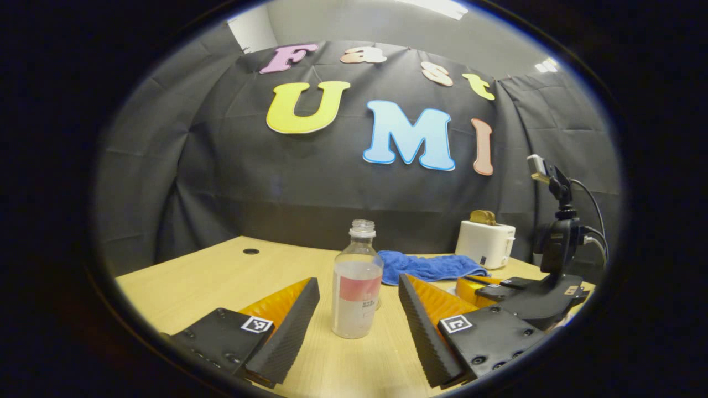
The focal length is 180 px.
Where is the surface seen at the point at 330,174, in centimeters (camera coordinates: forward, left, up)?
(63.2, 9.2, 10.8)

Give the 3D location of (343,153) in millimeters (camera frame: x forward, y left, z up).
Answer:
(632, 45, 200)

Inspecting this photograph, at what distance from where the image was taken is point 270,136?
2.038 ft

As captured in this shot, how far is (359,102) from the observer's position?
0.63 metres

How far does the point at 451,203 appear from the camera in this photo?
0.65 m

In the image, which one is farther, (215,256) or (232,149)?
(232,149)

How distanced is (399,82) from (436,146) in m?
0.40

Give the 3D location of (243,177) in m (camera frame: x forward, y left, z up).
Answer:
(0.621, 0.464, 0.112)

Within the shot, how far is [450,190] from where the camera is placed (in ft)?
2.11

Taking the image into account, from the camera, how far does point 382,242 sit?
2.108 ft

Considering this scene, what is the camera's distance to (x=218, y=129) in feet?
1.99

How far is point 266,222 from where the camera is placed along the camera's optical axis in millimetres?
631

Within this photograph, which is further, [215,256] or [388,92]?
[388,92]

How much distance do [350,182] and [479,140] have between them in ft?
2.17

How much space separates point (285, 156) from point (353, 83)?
1.590 ft

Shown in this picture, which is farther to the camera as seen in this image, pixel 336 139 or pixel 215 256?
pixel 336 139

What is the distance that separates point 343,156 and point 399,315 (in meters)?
0.58

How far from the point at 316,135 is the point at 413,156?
384mm

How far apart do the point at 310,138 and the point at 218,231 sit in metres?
0.63

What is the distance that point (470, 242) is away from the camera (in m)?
0.54

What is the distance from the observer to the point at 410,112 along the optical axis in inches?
25.05
